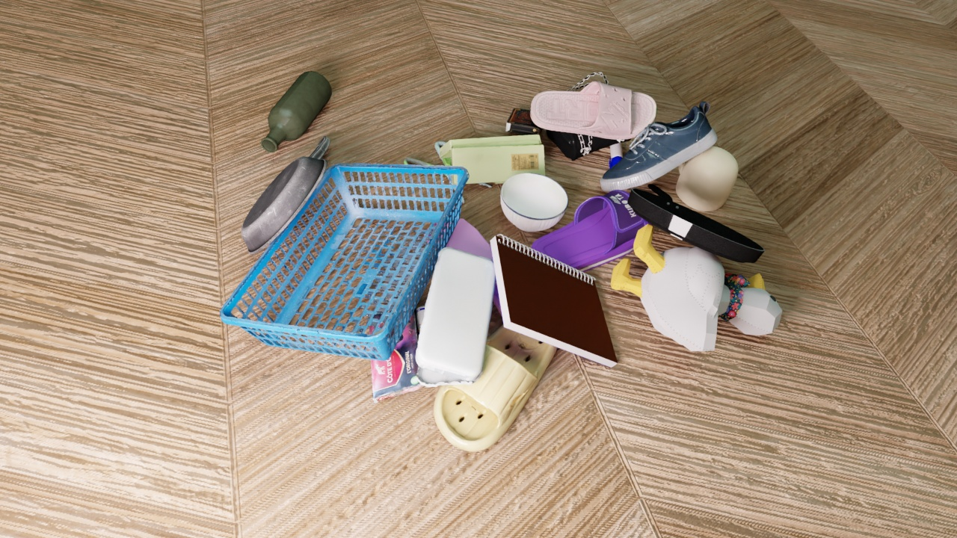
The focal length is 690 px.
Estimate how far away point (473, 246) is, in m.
1.067
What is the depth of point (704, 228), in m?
1.140
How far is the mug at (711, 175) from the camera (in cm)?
129.6
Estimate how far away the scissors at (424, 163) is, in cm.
128.0
